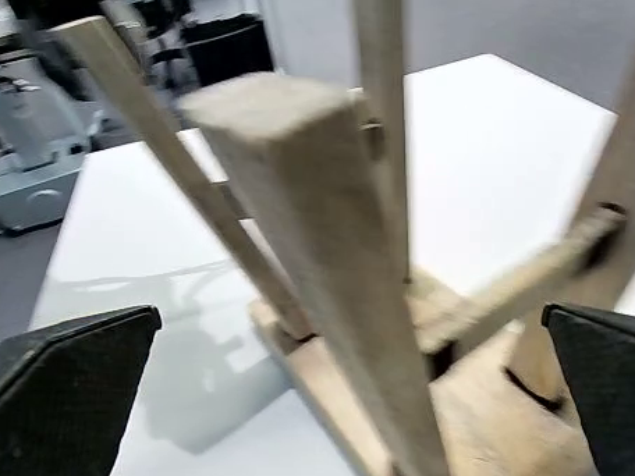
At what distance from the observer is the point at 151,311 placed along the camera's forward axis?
0.099 meters

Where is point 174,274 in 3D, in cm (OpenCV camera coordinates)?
(-14.3, 3.9, 44.1)

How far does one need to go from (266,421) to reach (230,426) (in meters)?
0.026

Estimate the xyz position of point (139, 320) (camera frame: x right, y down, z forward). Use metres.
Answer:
(-0.038, 0.018, 0.094)

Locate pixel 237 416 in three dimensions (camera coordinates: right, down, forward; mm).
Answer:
(-56, 126, 290)

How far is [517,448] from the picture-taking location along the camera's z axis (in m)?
0.208

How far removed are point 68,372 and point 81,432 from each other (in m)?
0.011

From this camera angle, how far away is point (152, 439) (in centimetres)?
29.3

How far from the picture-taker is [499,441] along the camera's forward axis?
0.212 m

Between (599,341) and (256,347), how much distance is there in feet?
0.960

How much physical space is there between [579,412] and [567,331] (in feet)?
0.055

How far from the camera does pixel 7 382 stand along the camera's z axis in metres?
0.061

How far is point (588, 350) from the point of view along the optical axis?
0.248ft

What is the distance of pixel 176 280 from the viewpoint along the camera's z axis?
434 millimetres

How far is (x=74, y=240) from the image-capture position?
1.774 ft

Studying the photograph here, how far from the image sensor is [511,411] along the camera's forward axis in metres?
0.224
